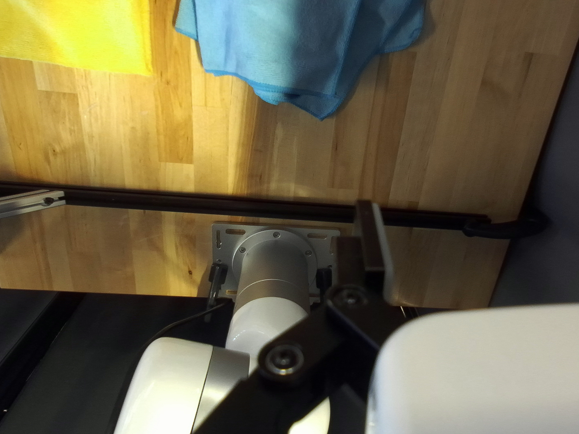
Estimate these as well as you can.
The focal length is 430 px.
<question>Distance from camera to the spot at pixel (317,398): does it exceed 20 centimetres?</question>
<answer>No.</answer>
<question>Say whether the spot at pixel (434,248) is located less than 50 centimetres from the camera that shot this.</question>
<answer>No.</answer>
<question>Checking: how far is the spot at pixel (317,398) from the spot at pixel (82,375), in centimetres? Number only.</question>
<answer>93</answer>
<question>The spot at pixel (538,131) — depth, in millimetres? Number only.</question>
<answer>563</answer>
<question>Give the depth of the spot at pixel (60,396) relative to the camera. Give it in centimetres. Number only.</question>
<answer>83</answer>
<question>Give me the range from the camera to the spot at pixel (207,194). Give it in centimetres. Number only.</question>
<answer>60</answer>
